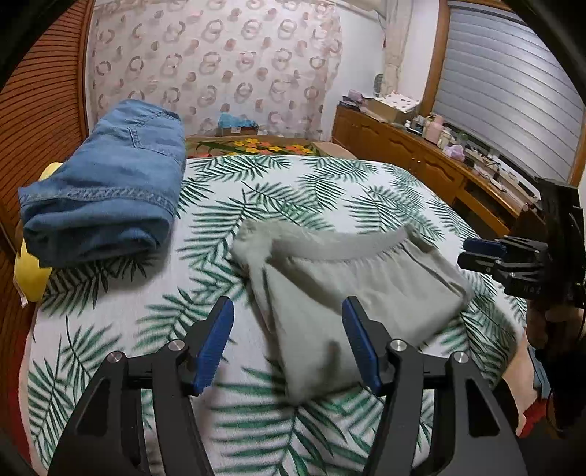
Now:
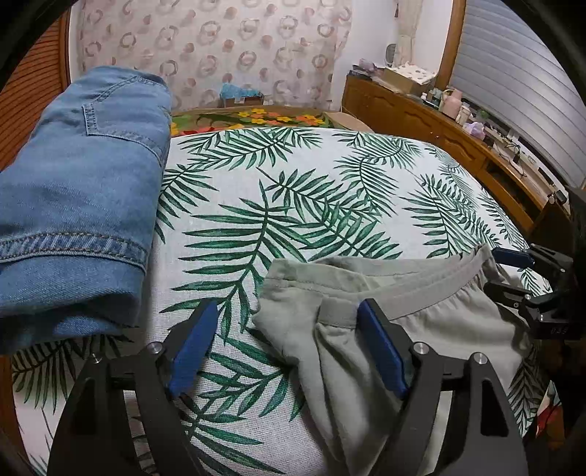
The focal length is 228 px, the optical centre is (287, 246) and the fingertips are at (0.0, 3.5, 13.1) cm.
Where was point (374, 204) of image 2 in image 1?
[320, 203]
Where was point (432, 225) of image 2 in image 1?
[367, 216]
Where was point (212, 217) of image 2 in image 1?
[210, 207]
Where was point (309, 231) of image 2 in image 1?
[270, 215]
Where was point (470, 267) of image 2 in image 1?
[392, 237]
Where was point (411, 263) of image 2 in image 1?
[338, 234]
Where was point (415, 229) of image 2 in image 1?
[351, 218]
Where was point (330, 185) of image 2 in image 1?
[290, 191]
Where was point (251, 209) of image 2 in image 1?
[235, 203]
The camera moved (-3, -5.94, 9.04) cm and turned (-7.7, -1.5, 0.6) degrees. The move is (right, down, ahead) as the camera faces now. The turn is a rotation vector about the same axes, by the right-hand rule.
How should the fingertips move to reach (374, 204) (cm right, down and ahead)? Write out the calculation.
Match in image 1: (320, 203)
Lens distortion: too large to triangulate
Depth by eye ≈ 20.0 cm
Right of the camera ≈ 8.1 cm
Down from the camera ≈ -3.9 cm
From the fingertips = (right, down, depth) − fingertips = (8.1, -3.9, 20.0) − (0.0, 3.5, 13.1) = (8.1, -7.4, 6.9) cm
If I closed now, would that point be between the fingertips? no
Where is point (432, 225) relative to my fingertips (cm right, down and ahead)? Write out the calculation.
Match in image 1: (367, 216)
Lens distortion: too large to triangulate
Depth by eye ≈ 19.6 cm
Right of the camera ≈ 14.6 cm
Down from the camera ≈ -2.2 cm
From the fingertips = (right, down, depth) − fingertips = (14.6, -2.2, 19.6) − (0.0, 3.5, 13.1) = (14.6, -5.7, 6.5) cm
If I closed now, would that point be between the fingertips? no
